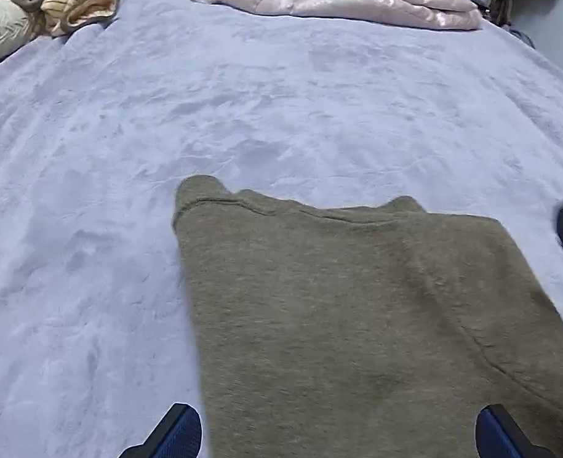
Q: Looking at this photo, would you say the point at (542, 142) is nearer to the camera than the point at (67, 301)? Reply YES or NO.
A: NO
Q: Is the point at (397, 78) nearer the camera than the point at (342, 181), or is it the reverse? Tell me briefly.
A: The point at (342, 181) sits closer.
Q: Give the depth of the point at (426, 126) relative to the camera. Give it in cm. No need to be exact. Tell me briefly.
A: Roughly 36 cm from the viewpoint.
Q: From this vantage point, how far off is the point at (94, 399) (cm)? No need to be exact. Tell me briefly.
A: Looks like 17 cm.
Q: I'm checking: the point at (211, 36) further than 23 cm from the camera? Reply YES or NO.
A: YES
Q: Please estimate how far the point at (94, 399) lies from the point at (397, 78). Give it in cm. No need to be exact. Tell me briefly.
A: About 44 cm apart.
